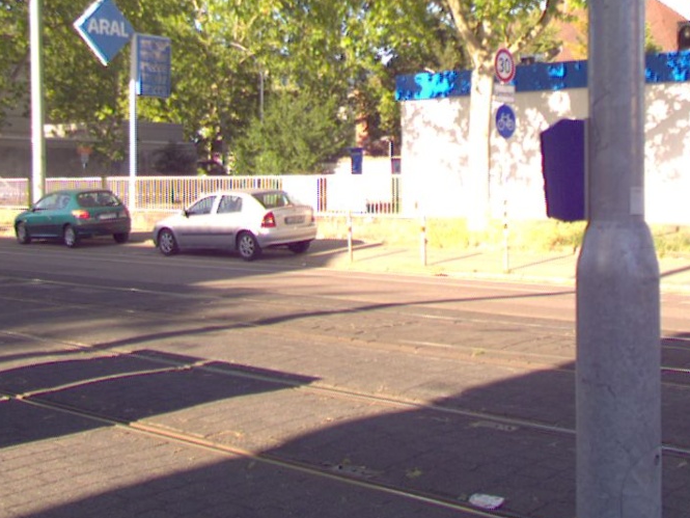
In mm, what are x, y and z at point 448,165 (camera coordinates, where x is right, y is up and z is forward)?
(2812, 2467, 27860)

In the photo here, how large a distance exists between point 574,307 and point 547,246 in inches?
321

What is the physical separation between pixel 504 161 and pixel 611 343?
60.2 feet

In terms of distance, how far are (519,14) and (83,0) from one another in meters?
18.2

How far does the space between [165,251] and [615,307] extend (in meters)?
13.1

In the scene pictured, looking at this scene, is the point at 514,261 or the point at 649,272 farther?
the point at 514,261

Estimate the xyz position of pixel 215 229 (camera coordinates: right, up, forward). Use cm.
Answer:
(-273, 60, 2189)

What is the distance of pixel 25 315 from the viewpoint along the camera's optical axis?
35.5 feet

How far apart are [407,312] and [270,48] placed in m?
46.6

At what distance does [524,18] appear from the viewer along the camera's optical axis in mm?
21469

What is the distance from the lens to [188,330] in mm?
9623

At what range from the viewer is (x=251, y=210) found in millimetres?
21350

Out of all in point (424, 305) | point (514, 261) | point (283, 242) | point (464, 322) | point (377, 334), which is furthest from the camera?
point (283, 242)

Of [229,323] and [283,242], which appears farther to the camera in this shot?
[283,242]

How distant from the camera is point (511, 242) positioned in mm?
20666

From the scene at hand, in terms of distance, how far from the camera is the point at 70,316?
10759 millimetres

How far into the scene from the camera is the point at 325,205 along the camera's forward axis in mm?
30882

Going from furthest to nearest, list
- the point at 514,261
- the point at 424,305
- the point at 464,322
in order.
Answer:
the point at 514,261 > the point at 424,305 > the point at 464,322

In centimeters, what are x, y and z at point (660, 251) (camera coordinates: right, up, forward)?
(569, 15, 1873)

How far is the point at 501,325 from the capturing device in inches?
389

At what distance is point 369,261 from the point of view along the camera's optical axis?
2043cm

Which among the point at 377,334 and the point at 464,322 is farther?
the point at 464,322

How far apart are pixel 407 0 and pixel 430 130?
488 cm
